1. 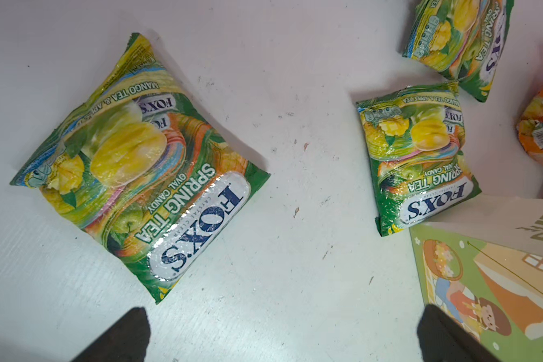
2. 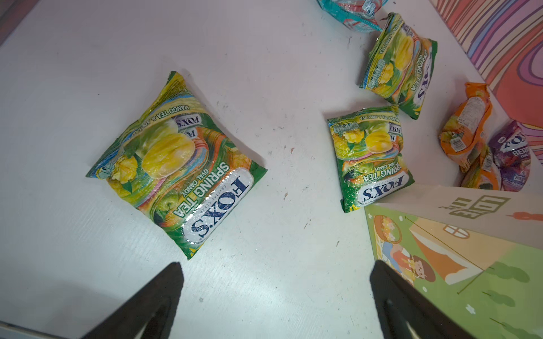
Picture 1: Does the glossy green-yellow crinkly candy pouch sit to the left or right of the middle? Right.
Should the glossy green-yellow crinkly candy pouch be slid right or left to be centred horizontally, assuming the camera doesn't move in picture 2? Left.
